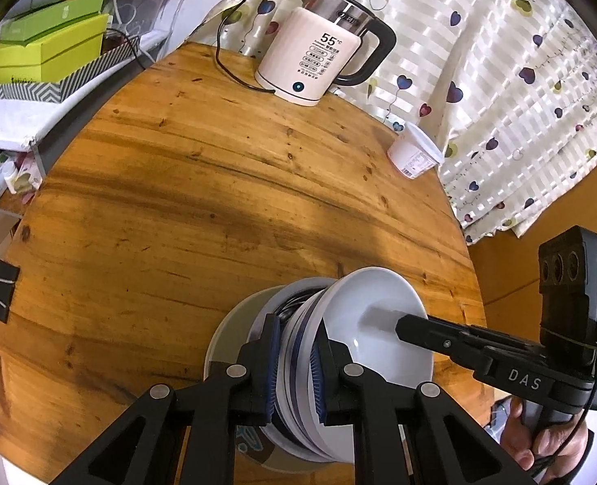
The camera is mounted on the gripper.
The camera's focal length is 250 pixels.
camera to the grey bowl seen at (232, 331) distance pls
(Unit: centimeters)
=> 15.6 cm
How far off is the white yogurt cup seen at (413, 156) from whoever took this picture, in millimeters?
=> 457 mm
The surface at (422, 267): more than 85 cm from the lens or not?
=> no
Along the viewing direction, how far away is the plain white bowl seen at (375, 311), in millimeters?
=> 162 mm
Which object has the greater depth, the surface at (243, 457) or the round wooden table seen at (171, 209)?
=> the round wooden table seen at (171, 209)
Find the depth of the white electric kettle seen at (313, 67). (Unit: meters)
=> 0.361 m
